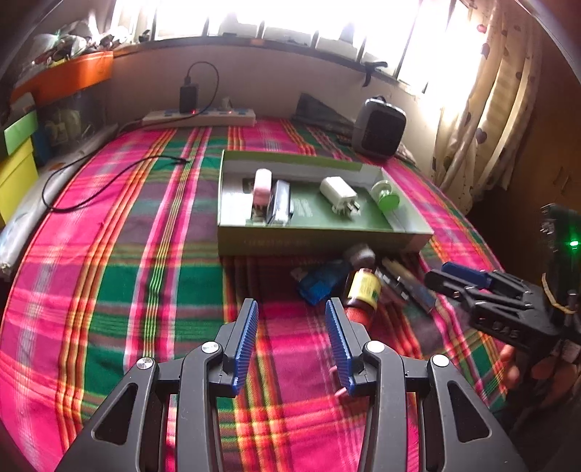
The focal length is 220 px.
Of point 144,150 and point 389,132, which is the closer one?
point 144,150

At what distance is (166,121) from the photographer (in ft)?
1.205

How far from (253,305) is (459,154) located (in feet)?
2.340

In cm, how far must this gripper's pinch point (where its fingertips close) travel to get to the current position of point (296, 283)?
5.0

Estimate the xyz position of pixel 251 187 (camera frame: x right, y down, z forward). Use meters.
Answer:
(-0.047, -0.072, 0.266)

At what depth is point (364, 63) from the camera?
449 mm

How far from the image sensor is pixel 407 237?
221mm

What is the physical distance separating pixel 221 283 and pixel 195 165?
7.73 inches

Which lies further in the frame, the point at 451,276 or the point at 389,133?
the point at 389,133

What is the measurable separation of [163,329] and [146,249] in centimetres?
8.2

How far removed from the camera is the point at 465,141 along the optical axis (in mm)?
456

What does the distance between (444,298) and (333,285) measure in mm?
150

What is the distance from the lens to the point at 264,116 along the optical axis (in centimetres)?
51.5

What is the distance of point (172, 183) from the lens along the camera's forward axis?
0.246m

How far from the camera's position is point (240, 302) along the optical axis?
164 mm

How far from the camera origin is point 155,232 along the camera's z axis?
0.190 m

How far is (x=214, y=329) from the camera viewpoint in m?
0.144

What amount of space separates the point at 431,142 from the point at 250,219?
2.663 feet

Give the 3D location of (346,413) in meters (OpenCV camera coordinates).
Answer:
(0.038, 0.113, 0.118)

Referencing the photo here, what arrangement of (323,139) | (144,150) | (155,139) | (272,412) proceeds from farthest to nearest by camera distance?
(323,139)
(155,139)
(144,150)
(272,412)

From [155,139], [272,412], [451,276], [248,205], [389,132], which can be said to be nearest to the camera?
[272,412]

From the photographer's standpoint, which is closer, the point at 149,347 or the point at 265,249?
the point at 149,347

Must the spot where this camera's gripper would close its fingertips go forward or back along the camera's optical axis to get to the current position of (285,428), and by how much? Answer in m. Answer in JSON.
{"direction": "back", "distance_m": 0.025}

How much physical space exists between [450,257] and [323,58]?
21.79 inches

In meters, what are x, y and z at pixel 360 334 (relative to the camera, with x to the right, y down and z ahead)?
(0.030, 0.037, 0.086)

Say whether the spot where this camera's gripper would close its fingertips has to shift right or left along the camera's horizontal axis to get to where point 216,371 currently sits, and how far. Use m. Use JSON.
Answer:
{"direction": "left", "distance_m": 0.026}

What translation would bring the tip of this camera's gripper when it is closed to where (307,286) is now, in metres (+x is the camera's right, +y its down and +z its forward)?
(0.014, -0.004, 0.041)
